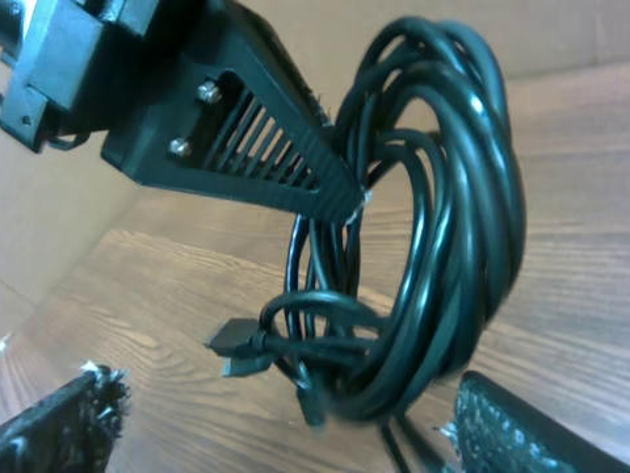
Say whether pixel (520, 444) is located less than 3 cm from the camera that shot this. no
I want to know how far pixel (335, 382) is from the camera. 14.1 cm
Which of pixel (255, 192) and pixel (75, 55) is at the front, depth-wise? pixel (75, 55)
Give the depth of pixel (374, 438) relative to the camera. 36.4 cm
